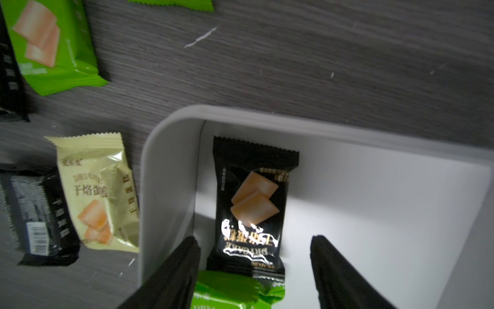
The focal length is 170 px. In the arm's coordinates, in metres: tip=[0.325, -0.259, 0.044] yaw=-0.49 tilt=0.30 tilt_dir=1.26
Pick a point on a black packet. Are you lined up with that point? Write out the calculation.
Black packet: at (251, 203)
Going straight down, the gripper lands at: (250, 231)
Error right in the picture ≈ 0.001 m
Error up in the picture ≈ 0.017 m
Picture right, in the arm's axes = (cos(yaw), sin(yaw)) = (cos(-0.49), sin(-0.49)) = (0.882, -0.471)
Picture up, in the arm's axes = (-sin(yaw), cos(yaw)) = (0.471, 0.882)
Move = error right × picture right + error up × picture up = 0.001 × (0.882, -0.471) + 0.017 × (0.471, 0.882) = (0.009, 0.015) m
Goal = tip + move = (0.325, -0.259) + (0.009, 0.015) = (0.334, -0.244) m
Distance to move = √(0.009² + 0.015²) = 0.017 m
Lined up (within 0.02 m)? 0.017 < 0.02, so yes
